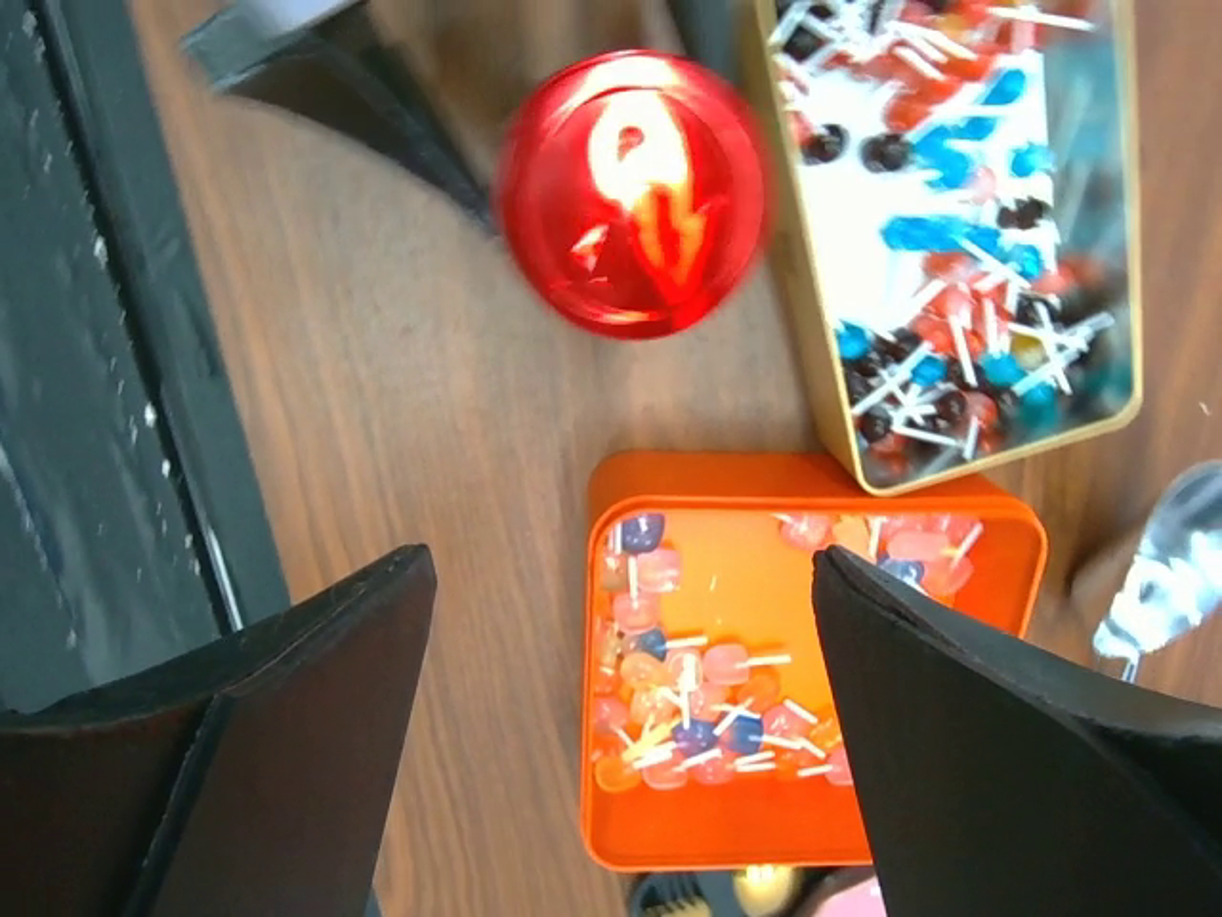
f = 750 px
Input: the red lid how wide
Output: 59 mm
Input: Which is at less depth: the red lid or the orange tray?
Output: the red lid
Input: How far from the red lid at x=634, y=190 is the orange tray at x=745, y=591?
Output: 234 mm
